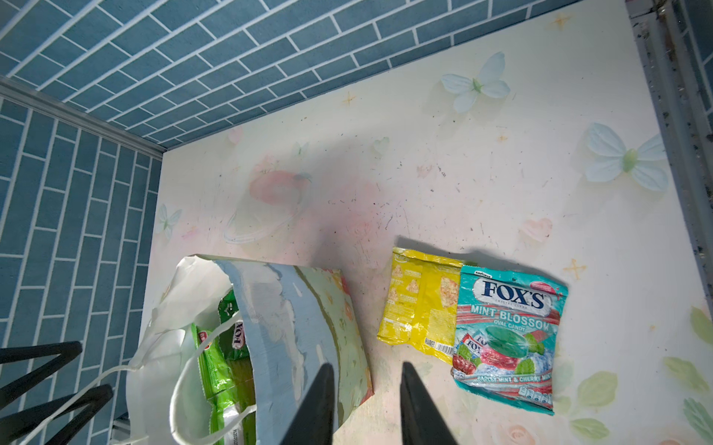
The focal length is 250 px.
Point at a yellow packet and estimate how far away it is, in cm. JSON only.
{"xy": [422, 300], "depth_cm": 37.9}
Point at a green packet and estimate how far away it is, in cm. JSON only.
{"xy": [231, 339], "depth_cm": 31.9}
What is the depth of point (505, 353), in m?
0.33
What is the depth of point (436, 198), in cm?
43.2
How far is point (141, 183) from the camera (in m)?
0.78
